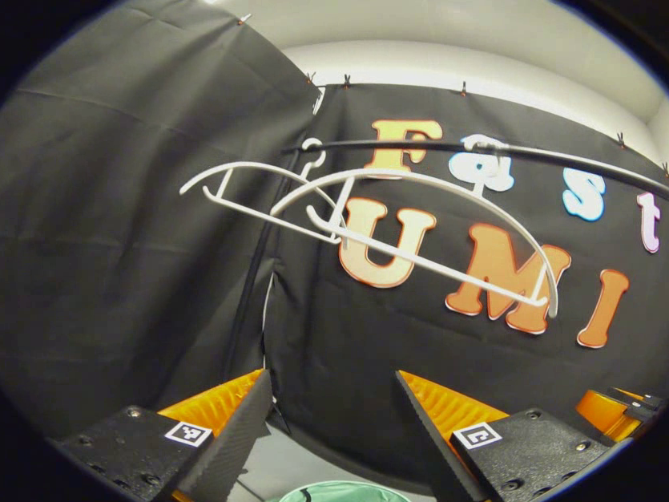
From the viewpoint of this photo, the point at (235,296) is 91.9 cm away.
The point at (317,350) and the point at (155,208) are 81.4 cm apart.
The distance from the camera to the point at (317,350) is 94.6 cm.
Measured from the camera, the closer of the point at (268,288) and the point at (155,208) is the point at (155,208).
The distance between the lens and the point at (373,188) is 91.2 cm.
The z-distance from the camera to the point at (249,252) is 94.5 cm.
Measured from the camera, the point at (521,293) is 62.0 cm away.
